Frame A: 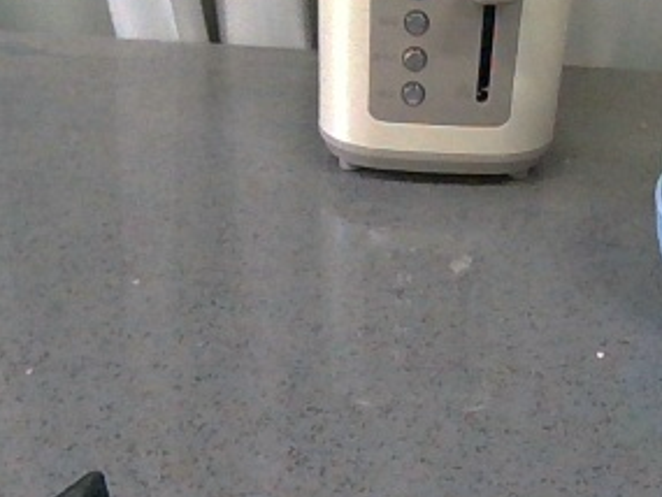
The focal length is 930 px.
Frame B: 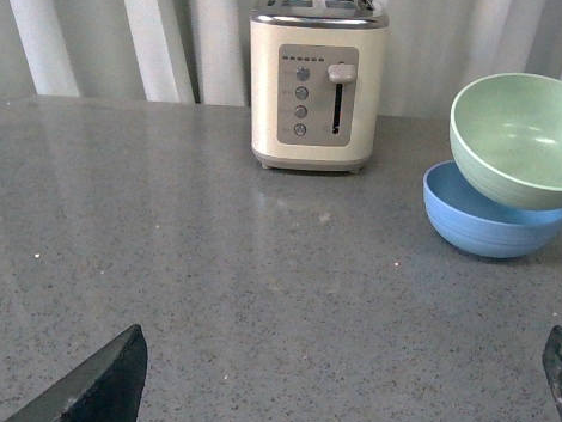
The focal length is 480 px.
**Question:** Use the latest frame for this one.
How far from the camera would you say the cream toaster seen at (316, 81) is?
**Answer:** ~20.7 in

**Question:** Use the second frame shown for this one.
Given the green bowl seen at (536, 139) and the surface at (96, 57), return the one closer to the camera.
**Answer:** The green bowl seen at (536, 139)

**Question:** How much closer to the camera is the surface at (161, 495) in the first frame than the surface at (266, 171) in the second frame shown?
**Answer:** 9.9 in

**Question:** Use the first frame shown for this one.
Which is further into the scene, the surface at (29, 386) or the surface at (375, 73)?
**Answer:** The surface at (375, 73)

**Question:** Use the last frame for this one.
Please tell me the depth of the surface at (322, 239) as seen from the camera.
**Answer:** ~18.4 in

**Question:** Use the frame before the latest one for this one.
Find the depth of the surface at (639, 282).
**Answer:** ~18.9 in

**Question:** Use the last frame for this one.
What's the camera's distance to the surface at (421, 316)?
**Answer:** ~14.6 in

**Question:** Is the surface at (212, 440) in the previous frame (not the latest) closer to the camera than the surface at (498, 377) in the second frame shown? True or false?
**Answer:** False

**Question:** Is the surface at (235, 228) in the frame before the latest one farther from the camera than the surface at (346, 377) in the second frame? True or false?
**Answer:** True

